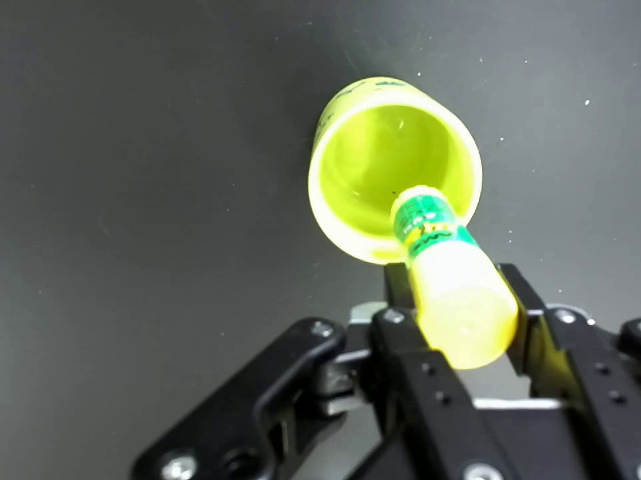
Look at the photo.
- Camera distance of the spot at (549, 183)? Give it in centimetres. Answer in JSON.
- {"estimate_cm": 33.1}
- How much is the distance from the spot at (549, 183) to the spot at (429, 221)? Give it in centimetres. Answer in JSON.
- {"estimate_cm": 19.5}
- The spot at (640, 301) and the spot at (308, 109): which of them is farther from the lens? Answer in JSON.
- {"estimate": "spot at (640, 301)"}
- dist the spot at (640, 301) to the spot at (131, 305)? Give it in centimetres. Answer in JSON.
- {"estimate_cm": 39.5}
